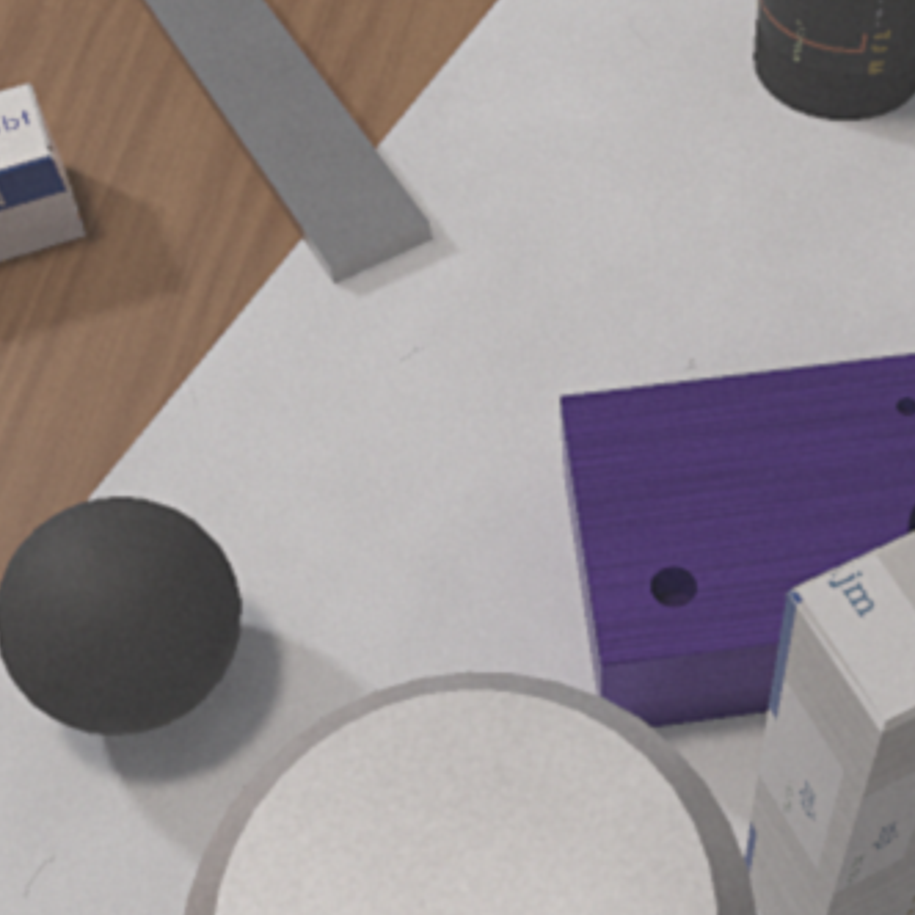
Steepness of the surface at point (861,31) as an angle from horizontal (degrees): 90 degrees
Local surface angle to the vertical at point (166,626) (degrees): 39 degrees
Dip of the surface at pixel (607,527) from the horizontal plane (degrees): 0 degrees
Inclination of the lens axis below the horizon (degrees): 55 degrees
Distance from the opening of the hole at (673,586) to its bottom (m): 0.009 metres
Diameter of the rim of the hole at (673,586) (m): 0.008 metres
